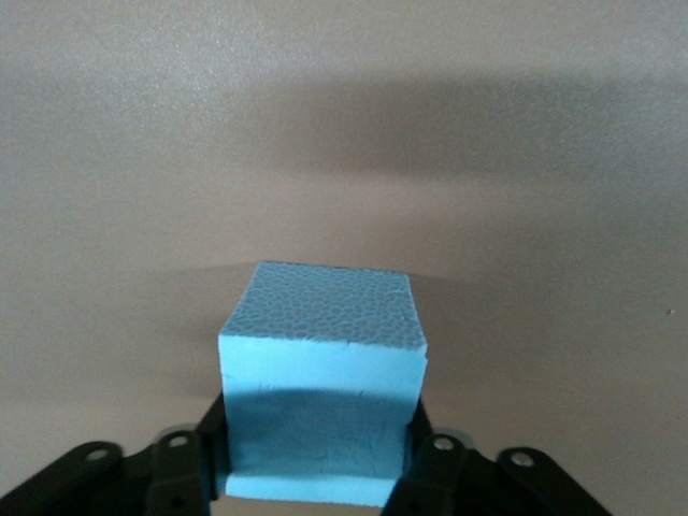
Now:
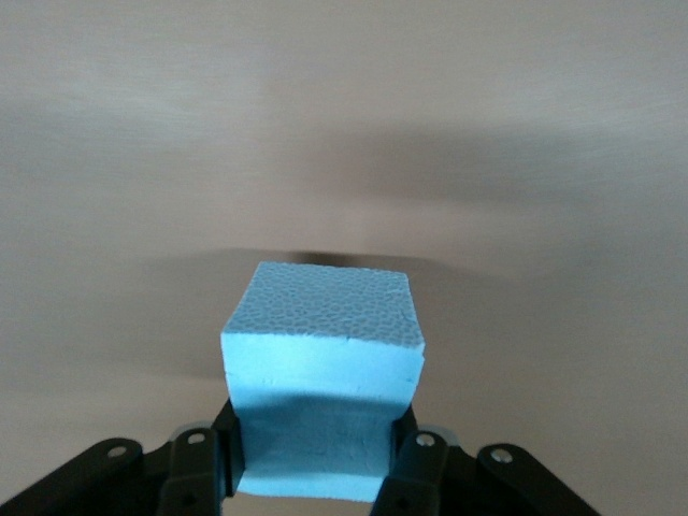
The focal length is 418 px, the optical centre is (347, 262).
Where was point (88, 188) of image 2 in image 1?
[373, 128]
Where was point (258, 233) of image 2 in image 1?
[578, 184]
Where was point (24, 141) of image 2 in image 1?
[301, 67]
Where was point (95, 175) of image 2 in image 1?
[384, 111]
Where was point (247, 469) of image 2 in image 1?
moved
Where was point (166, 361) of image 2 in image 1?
[432, 343]
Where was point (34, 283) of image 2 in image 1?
[288, 251]
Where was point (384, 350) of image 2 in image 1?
moved
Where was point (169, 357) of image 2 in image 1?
[437, 338]
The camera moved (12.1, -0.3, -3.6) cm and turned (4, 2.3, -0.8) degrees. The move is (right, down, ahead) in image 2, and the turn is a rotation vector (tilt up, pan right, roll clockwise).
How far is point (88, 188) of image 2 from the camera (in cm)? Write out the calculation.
Match in image 1: (373, 128)
Lens distortion: small
Without the rotation = (373, 128) rotated by (-4, -2.3, 0.8) degrees = (357, 160)
Shift in x = 357 - 88 = 269 px
Pixels from centre = 357 - 347 = 10 px
Depth = (focal length × move right - pixels from centre × move ahead) / shift = (418 × 12.1 - 10 × (-3.6)) / 269 = (5057.8 - (-36)) / 269 = 5093.8 / 269 = 18.9 cm
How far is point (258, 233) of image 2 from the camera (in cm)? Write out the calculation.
Match in image 1: (578, 184)
Lens distortion: small
Without the rotation = (578, 184) rotated by (-4, -2.3, 0.8) degrees = (555, 218)
Shift in x = 555 - 258 = 297 px
Pixels from centre = 555 - 347 = 208 px
Depth = (focal length × move right - pixels from centre × move ahead) / shift = (418 × 12.1 - 208 × (-3.6)) / 297 = (5057.8 - (-748.8)) / 297 = 5806.6 / 297 = 19.6 cm
